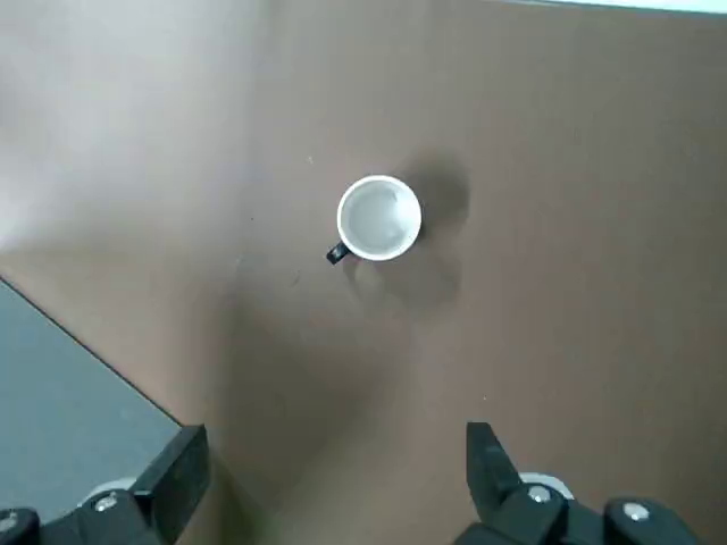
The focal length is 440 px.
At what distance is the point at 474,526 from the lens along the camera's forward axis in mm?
78

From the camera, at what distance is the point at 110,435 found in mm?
531

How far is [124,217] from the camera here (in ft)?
1.901

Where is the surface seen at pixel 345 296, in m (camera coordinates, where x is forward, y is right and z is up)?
(0.594, -0.026, -0.030)

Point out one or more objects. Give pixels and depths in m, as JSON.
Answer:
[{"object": "black handle", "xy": [337, 253], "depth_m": 0.520}, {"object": "flat grey cabinet", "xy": [68, 409], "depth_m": 0.518}]

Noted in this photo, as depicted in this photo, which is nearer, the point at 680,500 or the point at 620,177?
the point at 620,177

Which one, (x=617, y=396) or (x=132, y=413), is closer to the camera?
(x=132, y=413)

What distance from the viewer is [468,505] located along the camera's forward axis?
62.2cm

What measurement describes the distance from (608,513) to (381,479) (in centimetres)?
57.7

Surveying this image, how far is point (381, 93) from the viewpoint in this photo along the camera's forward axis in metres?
0.568

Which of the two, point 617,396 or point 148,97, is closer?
point 148,97

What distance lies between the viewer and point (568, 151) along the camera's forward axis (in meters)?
0.577

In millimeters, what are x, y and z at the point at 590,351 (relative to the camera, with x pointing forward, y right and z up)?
(603, 311, -106)

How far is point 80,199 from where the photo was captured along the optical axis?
576 mm

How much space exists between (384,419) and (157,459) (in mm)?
524

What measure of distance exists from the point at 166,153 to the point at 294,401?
37.2 centimetres

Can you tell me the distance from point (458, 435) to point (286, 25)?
593mm

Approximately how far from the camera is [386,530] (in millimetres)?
624
